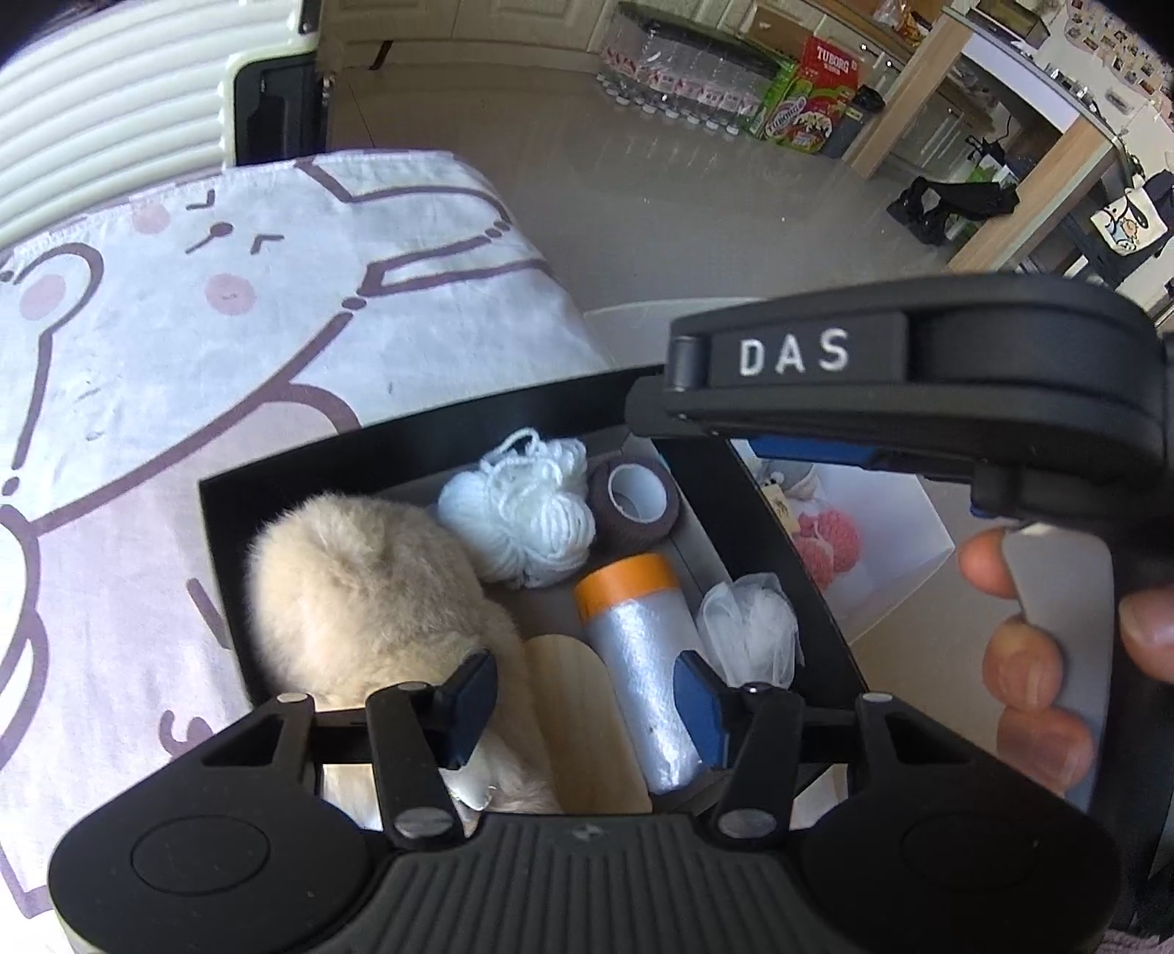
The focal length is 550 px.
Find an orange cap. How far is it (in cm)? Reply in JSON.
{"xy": [633, 577], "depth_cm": 21.2}
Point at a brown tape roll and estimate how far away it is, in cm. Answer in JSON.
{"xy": [633, 498], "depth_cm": 25.2}
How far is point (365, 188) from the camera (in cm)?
32.6
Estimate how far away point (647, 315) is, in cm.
45.2
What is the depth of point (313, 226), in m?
0.297
